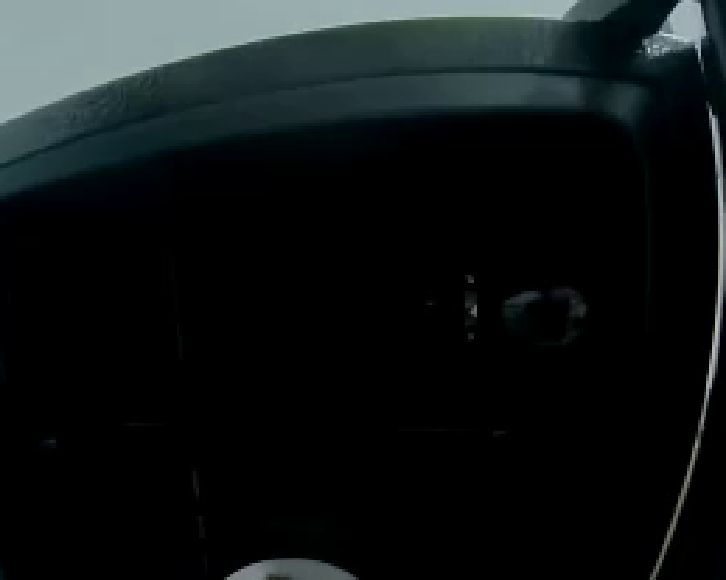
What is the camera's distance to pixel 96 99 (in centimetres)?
14.3

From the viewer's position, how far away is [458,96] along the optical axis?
6.02 inches

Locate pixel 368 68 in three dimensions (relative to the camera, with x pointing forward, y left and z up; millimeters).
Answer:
(150, -6, 76)

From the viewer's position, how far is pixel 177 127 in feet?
0.48

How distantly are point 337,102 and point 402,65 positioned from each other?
2.6cm

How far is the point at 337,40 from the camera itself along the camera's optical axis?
0.15m

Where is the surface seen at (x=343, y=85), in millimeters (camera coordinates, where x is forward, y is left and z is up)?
(149, 3, 70)

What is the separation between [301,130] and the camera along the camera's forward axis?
15.1 centimetres

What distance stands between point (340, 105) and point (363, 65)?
0.02m

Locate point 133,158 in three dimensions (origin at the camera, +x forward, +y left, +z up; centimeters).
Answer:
(14.6, 8.3, 5.5)

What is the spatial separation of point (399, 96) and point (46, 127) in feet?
0.45

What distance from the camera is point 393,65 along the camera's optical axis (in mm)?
150

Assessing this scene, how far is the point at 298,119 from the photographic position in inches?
5.89

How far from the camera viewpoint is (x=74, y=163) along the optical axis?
14.4 cm

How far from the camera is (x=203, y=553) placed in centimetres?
46.3
